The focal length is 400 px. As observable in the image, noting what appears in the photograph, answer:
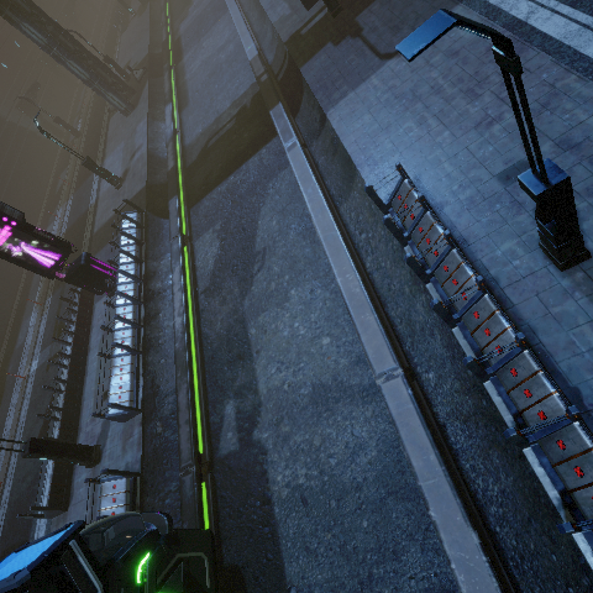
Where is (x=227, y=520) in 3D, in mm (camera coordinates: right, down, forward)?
(-1935, 6134, 11051)

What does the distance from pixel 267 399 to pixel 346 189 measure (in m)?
7.14

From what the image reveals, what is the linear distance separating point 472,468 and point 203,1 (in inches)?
1546

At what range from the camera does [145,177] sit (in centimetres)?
2146

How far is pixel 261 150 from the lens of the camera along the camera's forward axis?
1751cm

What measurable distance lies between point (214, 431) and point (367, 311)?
6320 millimetres

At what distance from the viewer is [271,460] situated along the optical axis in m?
11.0

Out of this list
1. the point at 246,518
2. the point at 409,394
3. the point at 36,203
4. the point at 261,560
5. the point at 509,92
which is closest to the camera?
the point at 509,92

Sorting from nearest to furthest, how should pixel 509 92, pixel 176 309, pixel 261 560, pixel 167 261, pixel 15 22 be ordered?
pixel 509 92 < pixel 261 560 < pixel 176 309 < pixel 167 261 < pixel 15 22

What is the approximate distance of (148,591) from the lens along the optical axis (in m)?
7.51

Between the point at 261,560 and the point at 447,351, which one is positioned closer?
the point at 447,351

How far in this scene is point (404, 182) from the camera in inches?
386

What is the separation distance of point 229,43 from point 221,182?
13.0m

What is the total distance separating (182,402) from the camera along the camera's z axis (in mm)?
12879

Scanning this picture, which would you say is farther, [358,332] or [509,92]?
[358,332]

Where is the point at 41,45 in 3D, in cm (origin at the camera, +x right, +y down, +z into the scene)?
(-1647, -1624, 2317)

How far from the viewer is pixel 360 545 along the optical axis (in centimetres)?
900

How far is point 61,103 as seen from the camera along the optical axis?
1693 inches

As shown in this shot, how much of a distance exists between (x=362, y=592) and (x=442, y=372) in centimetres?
482

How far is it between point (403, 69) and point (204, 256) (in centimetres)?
1008

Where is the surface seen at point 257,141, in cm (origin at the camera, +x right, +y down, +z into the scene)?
(-186, -725, 1799)

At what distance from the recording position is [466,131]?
10.3 meters
